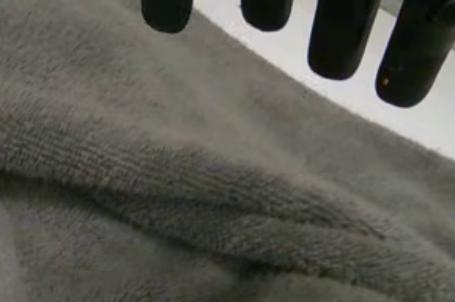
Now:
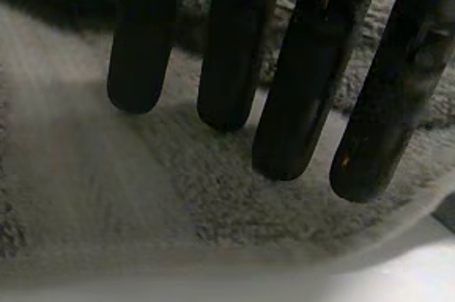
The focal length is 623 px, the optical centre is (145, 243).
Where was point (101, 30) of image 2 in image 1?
[17, 197]
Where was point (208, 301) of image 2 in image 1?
out of view
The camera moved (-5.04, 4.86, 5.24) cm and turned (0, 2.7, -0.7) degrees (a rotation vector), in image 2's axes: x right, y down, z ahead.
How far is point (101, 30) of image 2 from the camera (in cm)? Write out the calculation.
Same point in image 1: (17, 197)
Lens distortion: small
With the camera's turn undone = (17, 197) rotated by (0, -2.7, 0.7) degrees = (-13, 195)
Disparity in y = 195 − 30 = 165 px
Pixels from centre = 195 − 243 = -48 px
Depth = (focal length × move down − pixels from centre × move ahead) / disparity = (623 × 4.86 − (-48) × 5.24) / 165 = (3027.78 − (-251.52)) / 165 = 3279.3 / 165 = 19.9 cm
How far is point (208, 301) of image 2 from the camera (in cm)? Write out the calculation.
Same point in image 1: out of view, so can't triangulate
Estimated depth ≈ 12.9 cm
